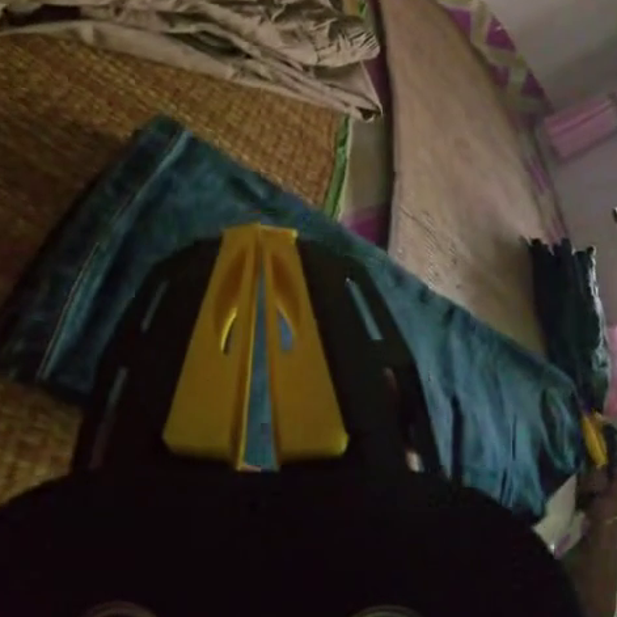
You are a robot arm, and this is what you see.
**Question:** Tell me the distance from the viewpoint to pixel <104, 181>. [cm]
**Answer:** 23.6 centimeters.

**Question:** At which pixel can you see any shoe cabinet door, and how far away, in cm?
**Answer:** Shoe cabinet door not visible.

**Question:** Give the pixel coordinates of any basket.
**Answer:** Can't see any basket.

